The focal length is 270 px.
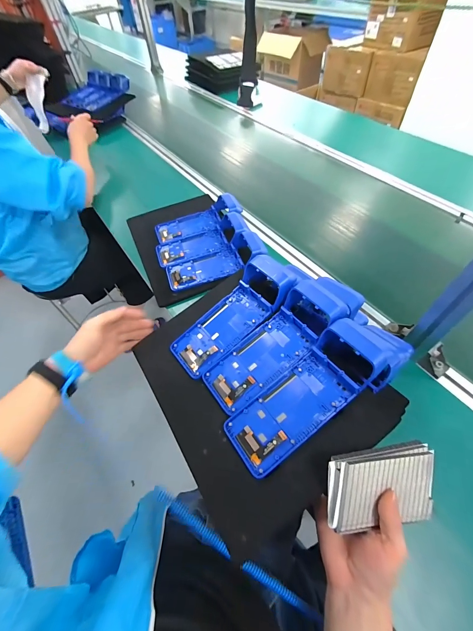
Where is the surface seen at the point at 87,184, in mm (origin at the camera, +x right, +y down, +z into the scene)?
(-450, -395, 819)

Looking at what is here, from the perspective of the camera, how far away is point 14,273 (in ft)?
3.02

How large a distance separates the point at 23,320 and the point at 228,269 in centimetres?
179.6

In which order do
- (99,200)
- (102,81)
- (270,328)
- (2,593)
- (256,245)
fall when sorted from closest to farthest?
(2,593) < (270,328) < (256,245) < (99,200) < (102,81)

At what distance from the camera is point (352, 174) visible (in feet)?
5.32

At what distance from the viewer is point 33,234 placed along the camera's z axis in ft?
2.83

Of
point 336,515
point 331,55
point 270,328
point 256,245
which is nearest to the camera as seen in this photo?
point 336,515

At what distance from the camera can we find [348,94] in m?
1.70

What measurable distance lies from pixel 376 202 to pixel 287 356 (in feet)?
4.95

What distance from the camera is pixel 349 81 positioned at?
1.66 m

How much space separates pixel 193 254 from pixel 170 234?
10.4 cm

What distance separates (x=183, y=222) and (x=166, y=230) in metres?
0.05

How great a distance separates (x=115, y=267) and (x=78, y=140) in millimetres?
748

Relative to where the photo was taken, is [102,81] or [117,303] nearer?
[102,81]

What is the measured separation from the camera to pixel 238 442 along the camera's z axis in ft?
1.15

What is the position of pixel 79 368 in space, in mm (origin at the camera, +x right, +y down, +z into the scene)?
(-246, 83, 424)

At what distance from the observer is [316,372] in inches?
14.76

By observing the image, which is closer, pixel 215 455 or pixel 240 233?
pixel 215 455

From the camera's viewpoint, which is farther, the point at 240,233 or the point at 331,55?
the point at 331,55

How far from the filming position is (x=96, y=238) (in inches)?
55.12

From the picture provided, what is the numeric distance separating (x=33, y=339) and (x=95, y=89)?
152.4 centimetres

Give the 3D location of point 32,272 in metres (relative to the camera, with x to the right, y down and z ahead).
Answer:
(-0.698, -0.146, 0.929)

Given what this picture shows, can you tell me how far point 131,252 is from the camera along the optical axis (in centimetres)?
71.0
